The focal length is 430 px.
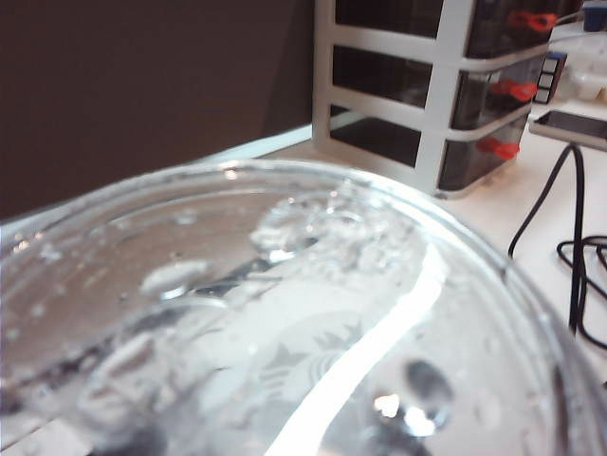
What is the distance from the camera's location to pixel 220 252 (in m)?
0.30

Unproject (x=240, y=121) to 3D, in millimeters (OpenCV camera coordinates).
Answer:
(-63, -96, 383)

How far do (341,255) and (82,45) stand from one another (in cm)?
21.5

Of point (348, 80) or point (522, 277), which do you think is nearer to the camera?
point (522, 277)

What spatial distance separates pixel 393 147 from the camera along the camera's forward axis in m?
0.37

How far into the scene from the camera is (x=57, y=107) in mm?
279

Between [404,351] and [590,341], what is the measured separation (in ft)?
0.32

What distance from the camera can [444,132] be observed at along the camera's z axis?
0.33m

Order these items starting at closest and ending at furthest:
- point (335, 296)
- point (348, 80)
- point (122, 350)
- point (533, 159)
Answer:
point (122, 350)
point (335, 296)
point (348, 80)
point (533, 159)

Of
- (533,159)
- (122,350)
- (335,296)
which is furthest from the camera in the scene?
(533,159)

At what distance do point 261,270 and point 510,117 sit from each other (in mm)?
248

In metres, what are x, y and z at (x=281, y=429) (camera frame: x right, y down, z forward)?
(-0.014, 0.089, 0.193)

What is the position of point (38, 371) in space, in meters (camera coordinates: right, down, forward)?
(-0.137, 0.071, 0.216)

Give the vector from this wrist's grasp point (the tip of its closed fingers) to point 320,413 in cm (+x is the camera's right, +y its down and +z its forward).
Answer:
(1.3, 4.7, 10.4)

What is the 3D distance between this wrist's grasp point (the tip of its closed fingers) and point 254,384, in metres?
0.12

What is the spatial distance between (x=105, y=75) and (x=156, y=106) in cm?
4.2

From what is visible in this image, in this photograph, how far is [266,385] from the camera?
0.21m

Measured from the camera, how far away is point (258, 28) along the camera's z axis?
35.4 cm

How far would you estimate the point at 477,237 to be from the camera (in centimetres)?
31.4

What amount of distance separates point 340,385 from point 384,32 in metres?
0.26

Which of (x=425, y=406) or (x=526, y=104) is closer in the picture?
(x=425, y=406)

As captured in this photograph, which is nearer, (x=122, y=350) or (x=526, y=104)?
(x=122, y=350)

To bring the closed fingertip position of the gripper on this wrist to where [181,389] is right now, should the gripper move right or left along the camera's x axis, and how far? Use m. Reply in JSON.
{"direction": "left", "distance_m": 0.054}

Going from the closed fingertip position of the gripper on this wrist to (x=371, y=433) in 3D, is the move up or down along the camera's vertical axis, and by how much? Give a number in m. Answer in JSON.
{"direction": "down", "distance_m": 0.050}

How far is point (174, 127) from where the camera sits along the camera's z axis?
342 millimetres

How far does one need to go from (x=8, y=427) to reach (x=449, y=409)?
20.0cm

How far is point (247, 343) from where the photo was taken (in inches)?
9.13
